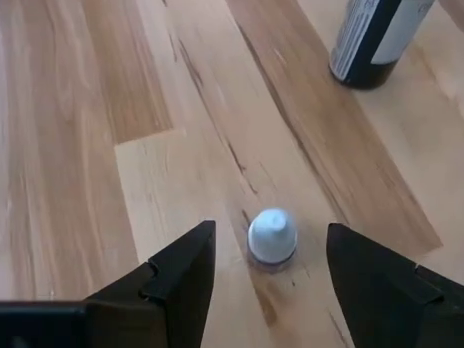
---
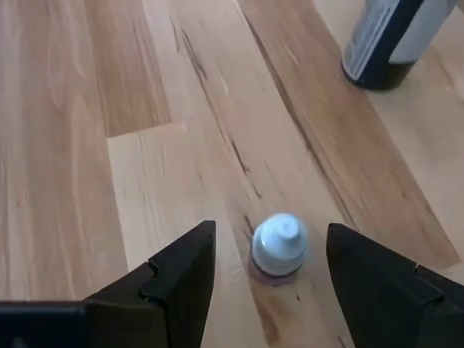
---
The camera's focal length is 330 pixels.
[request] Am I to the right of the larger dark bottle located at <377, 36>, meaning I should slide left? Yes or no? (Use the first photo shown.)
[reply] No
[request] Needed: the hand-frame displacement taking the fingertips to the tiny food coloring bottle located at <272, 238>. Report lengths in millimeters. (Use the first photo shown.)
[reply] You'd move 3 millimetres left, 6 millimetres up and 10 millimetres back.
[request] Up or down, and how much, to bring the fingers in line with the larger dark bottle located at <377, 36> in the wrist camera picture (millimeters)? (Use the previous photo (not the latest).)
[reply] The larger dark bottle located at <377, 36> is 68 millimetres up.
